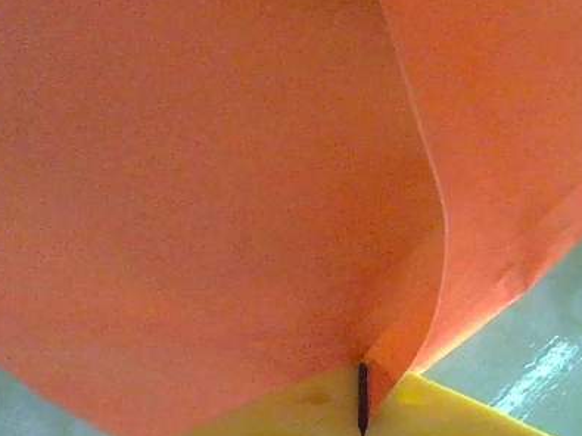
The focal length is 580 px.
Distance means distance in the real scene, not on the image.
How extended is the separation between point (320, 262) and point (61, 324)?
79 mm

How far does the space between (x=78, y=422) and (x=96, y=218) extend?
61 millimetres

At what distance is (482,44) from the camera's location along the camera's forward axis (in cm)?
19.0

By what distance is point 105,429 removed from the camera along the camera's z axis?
18.3cm

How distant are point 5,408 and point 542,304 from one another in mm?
171

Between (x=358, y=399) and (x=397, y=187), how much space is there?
0.387ft

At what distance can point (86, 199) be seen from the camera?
0.593 ft

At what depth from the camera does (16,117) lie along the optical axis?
0.587 ft

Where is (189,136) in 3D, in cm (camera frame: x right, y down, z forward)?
(-3.1, -2.5, 18.2)

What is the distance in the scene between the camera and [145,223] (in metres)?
0.182

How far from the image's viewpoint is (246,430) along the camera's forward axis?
7.3cm

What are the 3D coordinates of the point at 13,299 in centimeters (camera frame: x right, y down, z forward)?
(-8.1, 2.4, 18.1)

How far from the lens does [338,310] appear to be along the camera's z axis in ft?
0.614

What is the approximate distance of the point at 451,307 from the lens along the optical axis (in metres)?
0.191

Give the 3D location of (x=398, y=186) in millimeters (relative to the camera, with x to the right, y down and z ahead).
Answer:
(36, -10, 188)

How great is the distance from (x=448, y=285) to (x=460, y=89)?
0.067 metres

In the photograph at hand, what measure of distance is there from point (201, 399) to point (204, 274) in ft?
0.124

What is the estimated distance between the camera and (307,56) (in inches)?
7.17
